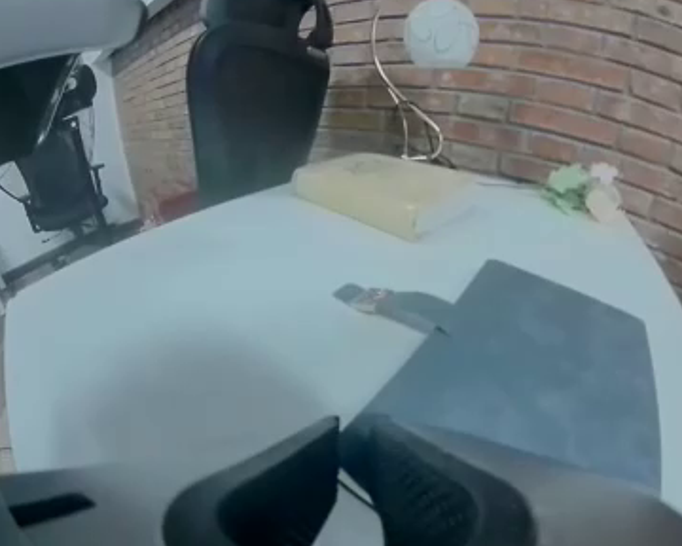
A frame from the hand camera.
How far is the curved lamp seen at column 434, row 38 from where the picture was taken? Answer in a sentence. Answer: The curved lamp seen at column 434, row 38 sits about 37.1 cm away.
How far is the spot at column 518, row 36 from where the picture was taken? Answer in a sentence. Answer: The spot at column 518, row 36 sits about 43.7 cm away.
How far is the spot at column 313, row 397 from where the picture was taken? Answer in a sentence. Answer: The spot at column 313, row 397 sits about 15.2 cm away.
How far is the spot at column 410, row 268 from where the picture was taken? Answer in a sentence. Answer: The spot at column 410, row 268 sits about 25.8 cm away.
